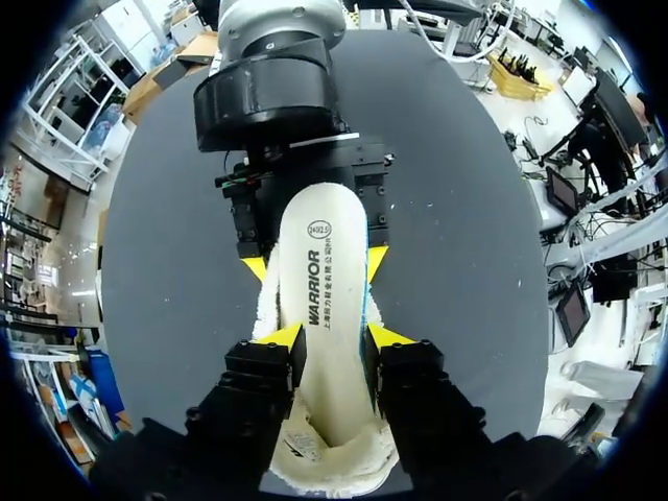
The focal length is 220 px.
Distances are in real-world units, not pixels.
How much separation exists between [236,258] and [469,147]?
0.290 m

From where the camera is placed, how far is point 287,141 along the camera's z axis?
12.0 cm

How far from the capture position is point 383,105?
232 mm

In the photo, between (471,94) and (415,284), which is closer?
(415,284)

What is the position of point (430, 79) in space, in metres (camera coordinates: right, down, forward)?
(0.144, -0.251, 0.243)

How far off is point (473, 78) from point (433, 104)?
1576mm

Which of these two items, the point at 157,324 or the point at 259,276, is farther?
the point at 157,324

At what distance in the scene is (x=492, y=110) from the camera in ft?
3.636

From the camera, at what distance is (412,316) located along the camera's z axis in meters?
0.180

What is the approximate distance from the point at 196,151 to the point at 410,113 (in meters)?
0.291

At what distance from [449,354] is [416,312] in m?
0.056

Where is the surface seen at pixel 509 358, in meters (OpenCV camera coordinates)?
(0.186, 0.122, 0.157)

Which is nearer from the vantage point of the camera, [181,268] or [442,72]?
[181,268]

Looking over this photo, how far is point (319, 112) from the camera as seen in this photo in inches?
3.00

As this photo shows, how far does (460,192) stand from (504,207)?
6.1 centimetres

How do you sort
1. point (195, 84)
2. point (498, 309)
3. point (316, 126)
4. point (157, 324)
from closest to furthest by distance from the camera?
point (316, 126) < point (498, 309) < point (157, 324) < point (195, 84)

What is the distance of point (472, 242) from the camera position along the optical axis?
0.619 feet

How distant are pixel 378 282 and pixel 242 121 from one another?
0.533 ft

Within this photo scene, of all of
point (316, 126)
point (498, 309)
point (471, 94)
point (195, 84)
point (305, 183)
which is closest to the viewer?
point (316, 126)

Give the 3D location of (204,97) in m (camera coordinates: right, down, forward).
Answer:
(-0.052, -0.058, 0.061)

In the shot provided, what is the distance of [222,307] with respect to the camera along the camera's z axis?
0.642 ft

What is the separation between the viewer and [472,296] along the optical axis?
178mm

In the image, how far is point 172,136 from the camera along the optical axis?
0.869ft
